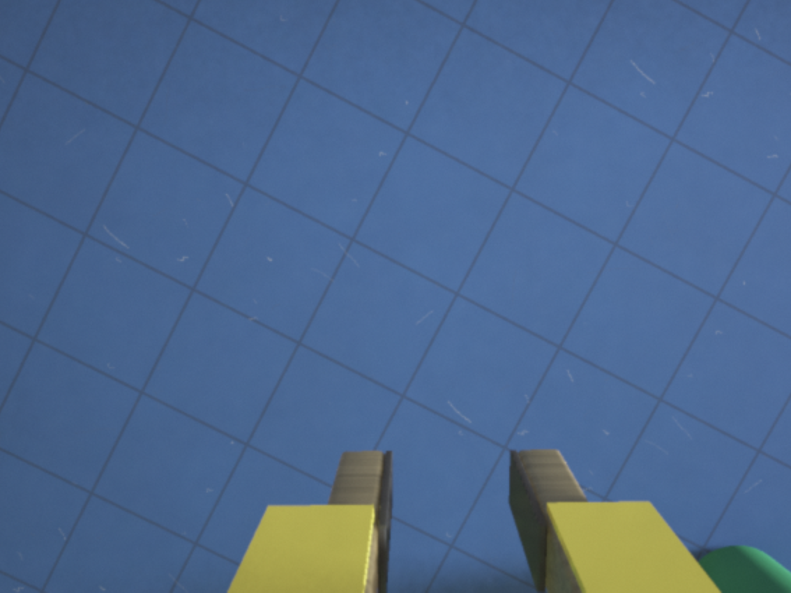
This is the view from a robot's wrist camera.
If the end effector should aim straight at point (500,183), what in-plane move is needed? I need it in inches. Move 1.1 in right and 3.1 in up.
In this wrist-cam shot, is point (163,518) right of the fingers? Write 1 for yes and 0 for no. 0
If we only count the gripper's forward direction, how far is point (163,518) from the fingertips? I need it in inches. Around 3.8 in forward.
